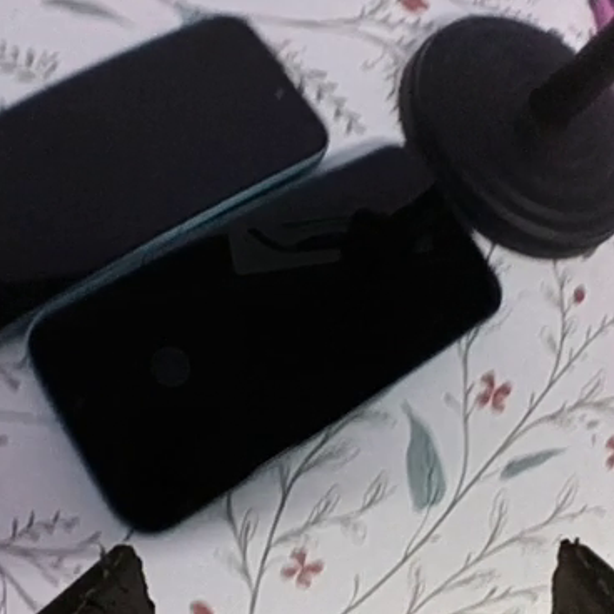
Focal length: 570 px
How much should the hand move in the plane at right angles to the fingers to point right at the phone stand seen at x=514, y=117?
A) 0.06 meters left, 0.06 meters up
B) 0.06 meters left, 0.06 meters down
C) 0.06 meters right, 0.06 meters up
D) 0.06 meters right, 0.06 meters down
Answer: C)
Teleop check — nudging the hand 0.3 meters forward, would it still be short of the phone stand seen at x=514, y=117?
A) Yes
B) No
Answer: B)
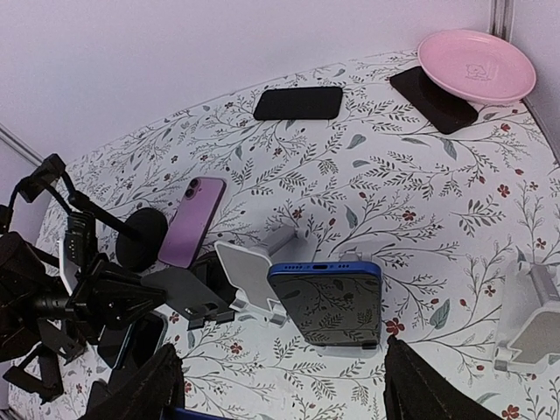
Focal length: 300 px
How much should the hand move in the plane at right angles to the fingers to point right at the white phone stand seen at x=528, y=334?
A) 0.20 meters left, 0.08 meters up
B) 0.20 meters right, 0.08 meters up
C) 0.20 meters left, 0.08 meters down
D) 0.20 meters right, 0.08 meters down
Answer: D)
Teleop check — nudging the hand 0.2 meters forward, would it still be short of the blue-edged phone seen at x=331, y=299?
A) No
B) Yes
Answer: A)
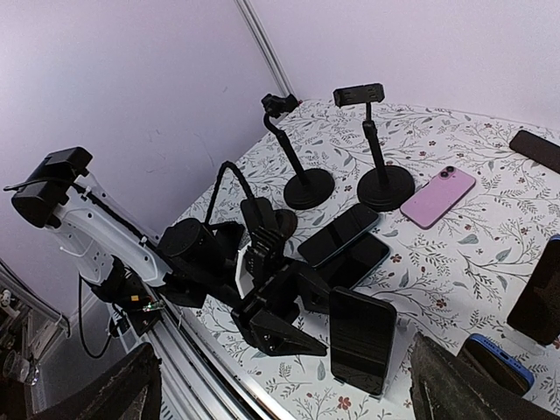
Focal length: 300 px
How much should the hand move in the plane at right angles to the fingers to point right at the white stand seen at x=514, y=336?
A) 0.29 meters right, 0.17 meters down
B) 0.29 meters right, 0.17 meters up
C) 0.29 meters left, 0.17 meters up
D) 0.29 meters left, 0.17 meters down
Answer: A)
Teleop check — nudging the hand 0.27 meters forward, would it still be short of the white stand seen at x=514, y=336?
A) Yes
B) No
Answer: B)
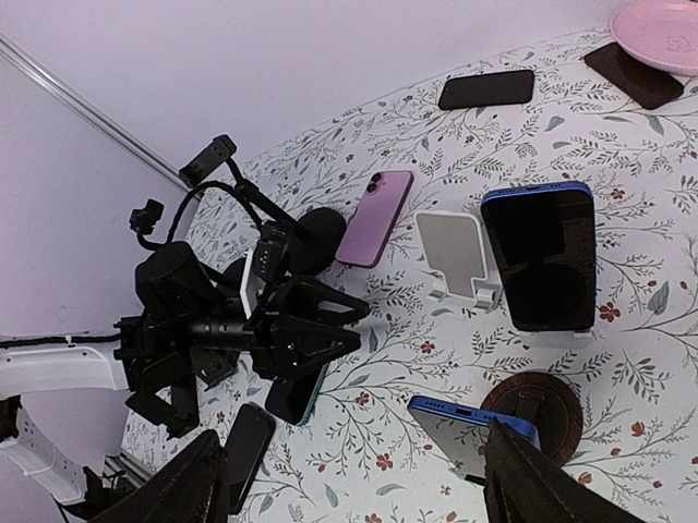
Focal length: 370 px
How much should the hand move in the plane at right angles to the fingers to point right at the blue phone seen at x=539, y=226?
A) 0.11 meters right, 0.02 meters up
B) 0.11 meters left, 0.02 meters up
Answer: A)
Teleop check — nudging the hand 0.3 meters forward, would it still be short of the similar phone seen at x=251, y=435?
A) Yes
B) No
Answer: B)
